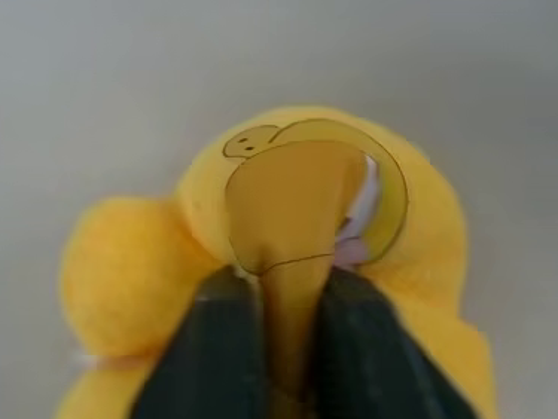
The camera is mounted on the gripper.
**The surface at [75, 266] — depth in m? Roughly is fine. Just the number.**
0.11

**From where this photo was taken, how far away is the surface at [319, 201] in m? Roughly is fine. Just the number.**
0.10

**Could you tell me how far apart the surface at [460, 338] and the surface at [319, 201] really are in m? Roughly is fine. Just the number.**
0.04

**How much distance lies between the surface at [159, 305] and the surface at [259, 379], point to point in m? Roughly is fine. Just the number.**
0.04

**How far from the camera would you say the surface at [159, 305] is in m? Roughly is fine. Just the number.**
0.10

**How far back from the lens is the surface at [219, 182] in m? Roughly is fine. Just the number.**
0.10

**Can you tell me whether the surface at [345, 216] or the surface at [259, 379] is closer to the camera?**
surface at [259, 379]

